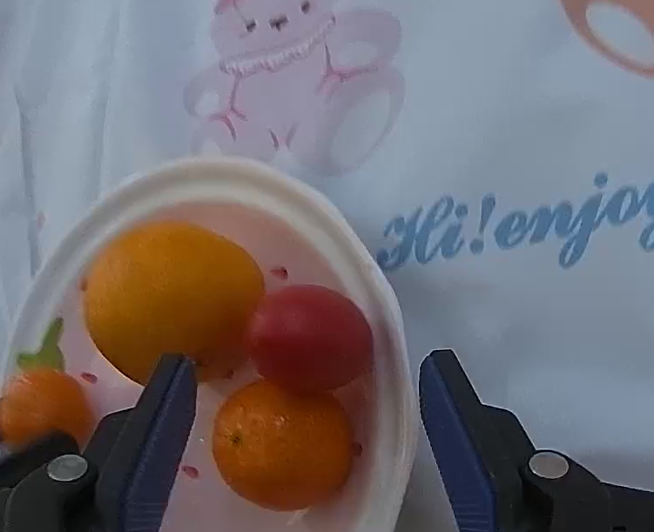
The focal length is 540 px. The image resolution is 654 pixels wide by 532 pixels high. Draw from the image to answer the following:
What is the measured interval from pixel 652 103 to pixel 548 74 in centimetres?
3.5

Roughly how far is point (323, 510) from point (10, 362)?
0.546 ft

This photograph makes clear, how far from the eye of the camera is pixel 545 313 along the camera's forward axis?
0.465 feet

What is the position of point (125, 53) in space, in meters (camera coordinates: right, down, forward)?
(-0.110, -0.115, 0.262)

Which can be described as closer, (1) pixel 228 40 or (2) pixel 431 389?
(2) pixel 431 389

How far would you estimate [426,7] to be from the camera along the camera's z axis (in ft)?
0.59

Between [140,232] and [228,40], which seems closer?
[140,232]

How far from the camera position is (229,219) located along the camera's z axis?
20.1 centimetres

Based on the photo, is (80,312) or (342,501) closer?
(342,501)

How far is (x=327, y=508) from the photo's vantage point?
160 millimetres

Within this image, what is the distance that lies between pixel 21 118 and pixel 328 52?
0.718ft

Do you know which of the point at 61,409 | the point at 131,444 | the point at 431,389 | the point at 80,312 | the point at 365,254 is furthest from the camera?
the point at 80,312

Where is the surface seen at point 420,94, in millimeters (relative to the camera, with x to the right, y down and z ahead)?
(32, -59, 176)

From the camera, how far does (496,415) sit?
9.6cm

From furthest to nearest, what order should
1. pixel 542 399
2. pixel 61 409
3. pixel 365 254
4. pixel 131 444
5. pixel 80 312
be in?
1. pixel 80 312
2. pixel 61 409
3. pixel 365 254
4. pixel 542 399
5. pixel 131 444

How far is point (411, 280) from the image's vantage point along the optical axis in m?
0.17

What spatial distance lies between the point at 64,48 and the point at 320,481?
296 millimetres

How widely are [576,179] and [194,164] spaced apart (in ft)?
0.46

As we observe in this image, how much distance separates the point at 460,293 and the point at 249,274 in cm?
6.7

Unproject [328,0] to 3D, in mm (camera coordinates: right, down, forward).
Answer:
(1, -111, 206)

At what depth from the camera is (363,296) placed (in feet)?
0.53

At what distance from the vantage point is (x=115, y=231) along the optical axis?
0.22 m

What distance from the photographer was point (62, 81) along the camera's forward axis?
0.28m
